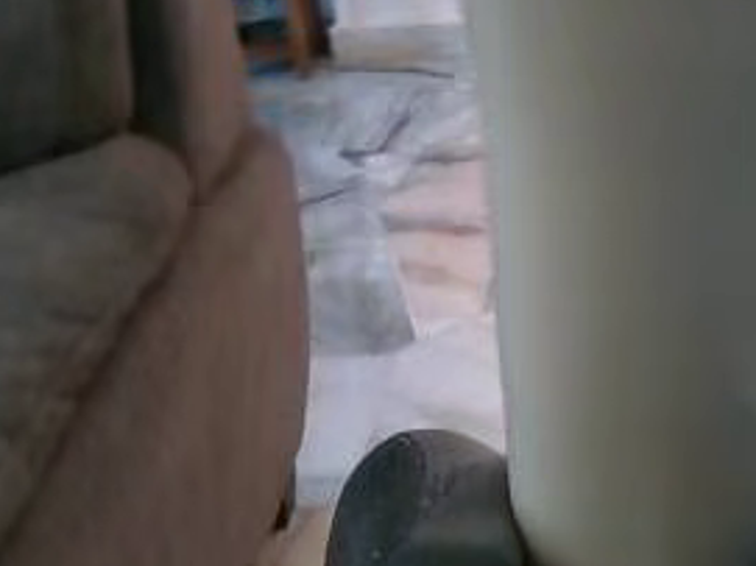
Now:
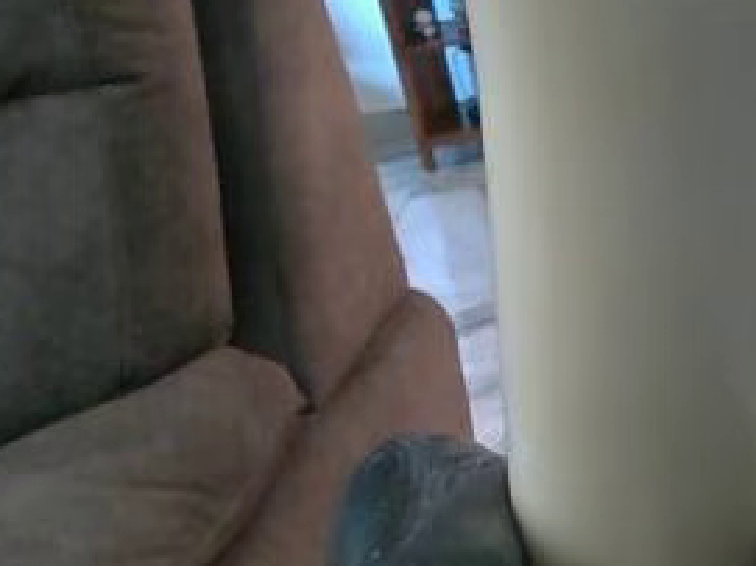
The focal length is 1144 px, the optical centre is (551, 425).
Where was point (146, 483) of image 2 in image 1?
[101, 213]
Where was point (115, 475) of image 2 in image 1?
[76, 205]
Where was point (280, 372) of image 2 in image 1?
[175, 160]
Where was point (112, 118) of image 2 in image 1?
out of view
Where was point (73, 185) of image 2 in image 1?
out of view
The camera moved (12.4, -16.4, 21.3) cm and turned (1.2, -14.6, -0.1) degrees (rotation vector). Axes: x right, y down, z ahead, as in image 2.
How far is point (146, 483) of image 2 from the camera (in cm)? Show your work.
Match in image 1: (101, 213)
Lens distortion: small
Corrected for the turn = (101, 213) rotated by (-1.2, 14.6, 0.1) degrees = (414, 250)
Shift in x = 414 - 146 = 268 px
Pixels from centre = 414 - 551 = -137 px
Depth = (focal length · move right - pixels from centre · move ahead) / shift = (1144 · 12.4 - (-137) · 21.3) / 268 = (14185.6 - (-2918.1)) / 268 = 17103.7 / 268 = 63.8 cm
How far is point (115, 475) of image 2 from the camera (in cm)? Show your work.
Match in image 1: (76, 205)
Lens distortion: small
Corrected for the turn = (76, 205) rotated by (-1.2, 14.6, 0.1) degrees = (393, 243)
Shift in x = 393 - 115 = 278 px
Pixels from centre = 393 - 551 = -158 px
Depth = (focal length · move right - pixels from centre · move ahead) / shift = (1144 · 12.4 - (-158) · 21.3) / 278 = (14185.6 - (-3365.4)) / 278 = 17551 / 278 = 63.1 cm
